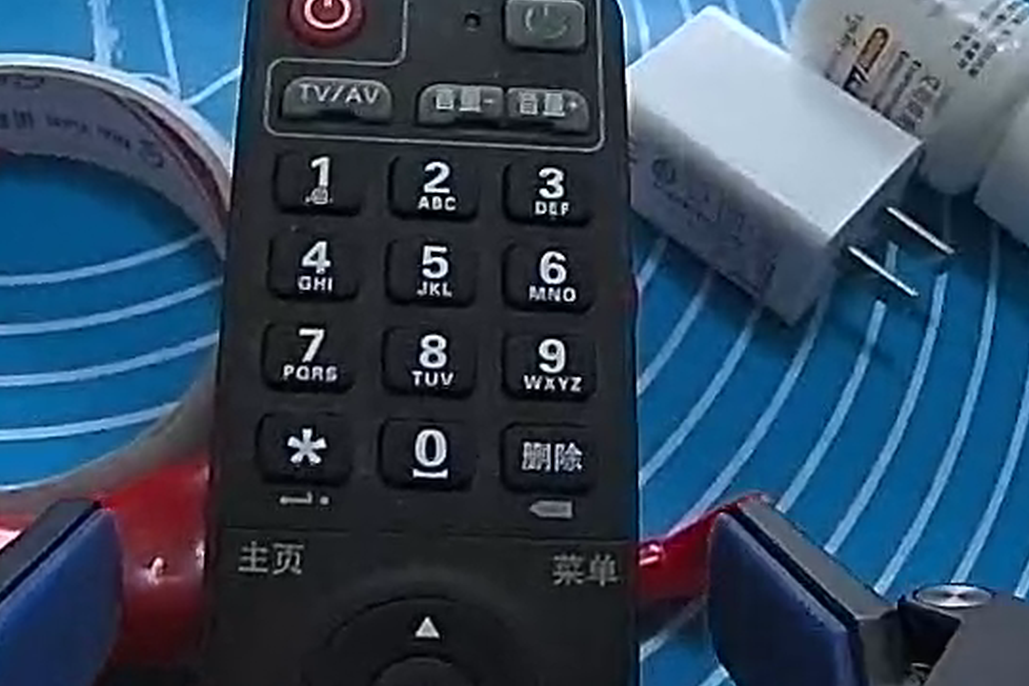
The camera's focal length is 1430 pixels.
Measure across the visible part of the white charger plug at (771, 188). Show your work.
Actual size ≈ 3.7 cm
Edge pixels: (717, 271), (840, 87)
Size in the image = √((840 − 717)² + (271 − 87)²) = 221 px
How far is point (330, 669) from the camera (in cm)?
14.5
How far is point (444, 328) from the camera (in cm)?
16.1
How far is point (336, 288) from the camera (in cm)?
16.2
